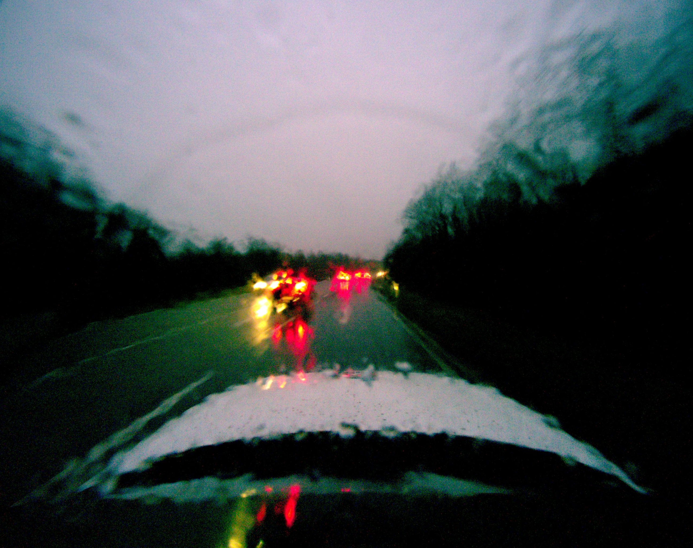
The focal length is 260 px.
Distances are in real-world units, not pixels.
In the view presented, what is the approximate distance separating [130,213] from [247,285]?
1563cm

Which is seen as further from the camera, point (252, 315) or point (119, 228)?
point (119, 228)

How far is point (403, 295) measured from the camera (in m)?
16.9

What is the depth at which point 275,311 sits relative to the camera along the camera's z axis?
11352 mm

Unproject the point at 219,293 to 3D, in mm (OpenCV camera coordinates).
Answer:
(-11903, 1860, 23342)

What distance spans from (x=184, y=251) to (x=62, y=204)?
11345 mm

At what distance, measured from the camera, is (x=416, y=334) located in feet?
21.4

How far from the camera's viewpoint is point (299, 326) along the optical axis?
37.7ft

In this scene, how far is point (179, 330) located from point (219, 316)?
250cm

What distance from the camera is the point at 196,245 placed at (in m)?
30.4

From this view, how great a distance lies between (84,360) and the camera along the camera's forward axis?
4.94 m

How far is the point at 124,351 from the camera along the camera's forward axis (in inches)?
214

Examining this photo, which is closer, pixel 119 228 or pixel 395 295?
pixel 395 295

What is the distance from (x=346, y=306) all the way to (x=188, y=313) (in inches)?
268

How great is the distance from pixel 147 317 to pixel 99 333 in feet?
9.69

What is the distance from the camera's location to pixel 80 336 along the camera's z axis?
675 cm

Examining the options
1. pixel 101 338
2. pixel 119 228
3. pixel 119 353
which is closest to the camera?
pixel 119 353

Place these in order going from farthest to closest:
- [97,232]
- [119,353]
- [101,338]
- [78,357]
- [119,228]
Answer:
[119,228], [97,232], [101,338], [119,353], [78,357]

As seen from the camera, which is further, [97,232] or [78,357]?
[97,232]

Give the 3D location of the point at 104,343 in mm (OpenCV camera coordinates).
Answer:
(-5759, 1634, 6055)

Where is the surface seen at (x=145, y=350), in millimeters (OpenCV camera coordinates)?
(-4204, 1585, 5306)

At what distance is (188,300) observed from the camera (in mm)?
17071

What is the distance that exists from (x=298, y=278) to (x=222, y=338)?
234 inches
